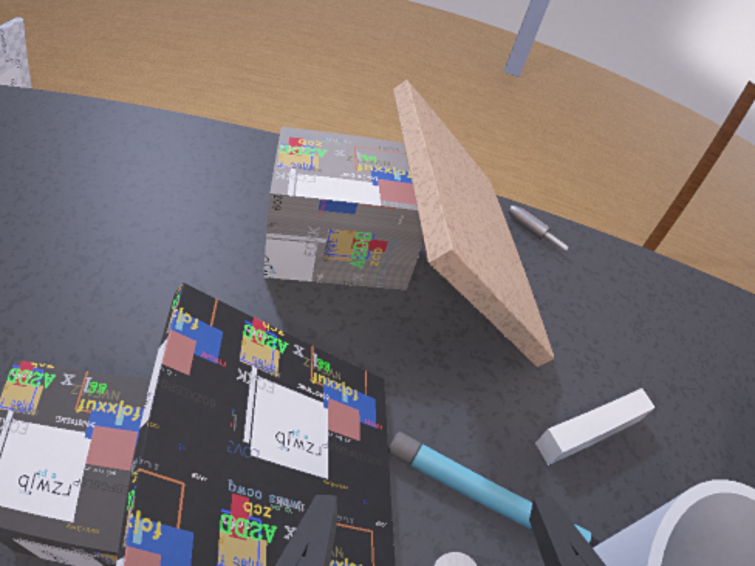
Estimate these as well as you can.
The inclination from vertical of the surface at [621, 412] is 89°.
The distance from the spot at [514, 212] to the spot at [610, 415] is 6.2 inches.
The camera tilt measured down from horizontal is 45°.
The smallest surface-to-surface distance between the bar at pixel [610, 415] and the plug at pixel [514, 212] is 4.4 inches.
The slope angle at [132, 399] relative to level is 0°.
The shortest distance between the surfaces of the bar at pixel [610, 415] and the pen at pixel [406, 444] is 1.0 inches.
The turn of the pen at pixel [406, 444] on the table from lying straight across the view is 28°.
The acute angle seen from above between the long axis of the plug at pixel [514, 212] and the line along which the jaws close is 40°.
